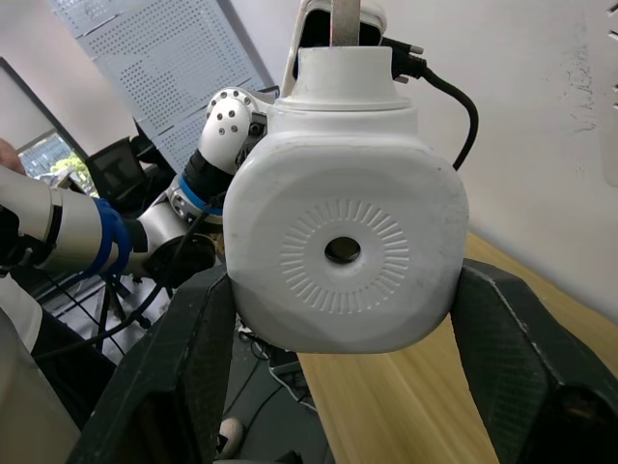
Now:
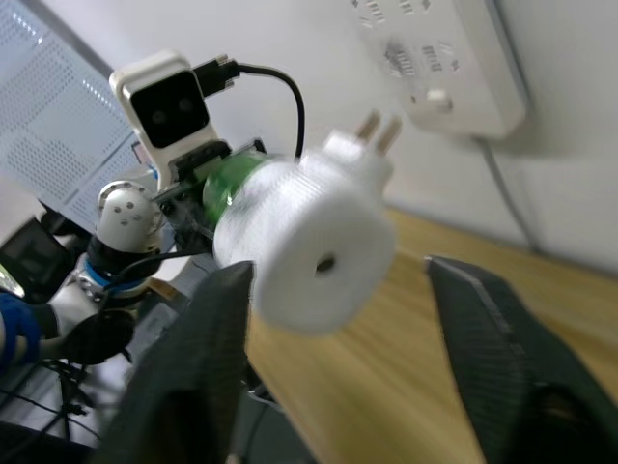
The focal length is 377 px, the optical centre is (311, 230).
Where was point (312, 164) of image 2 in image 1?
moved
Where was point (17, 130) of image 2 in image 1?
[139, 54]
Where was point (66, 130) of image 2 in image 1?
[180, 65]
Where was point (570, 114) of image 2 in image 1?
out of view
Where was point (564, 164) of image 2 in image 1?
out of view
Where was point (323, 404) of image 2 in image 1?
[369, 437]
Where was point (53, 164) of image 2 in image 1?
[160, 95]
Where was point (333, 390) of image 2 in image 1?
[383, 426]
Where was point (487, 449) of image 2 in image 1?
on the gripper
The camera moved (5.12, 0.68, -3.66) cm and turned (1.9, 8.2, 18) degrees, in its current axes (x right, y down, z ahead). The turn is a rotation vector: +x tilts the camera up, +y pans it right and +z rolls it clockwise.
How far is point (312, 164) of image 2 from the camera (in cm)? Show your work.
In image 1: it moved, so can't triangulate
Depth by eye ≈ 12.9 cm
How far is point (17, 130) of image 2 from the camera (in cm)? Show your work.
In image 1: (139, 54)
Lens distortion: too large to triangulate
Depth by eye ≈ 111.6 cm
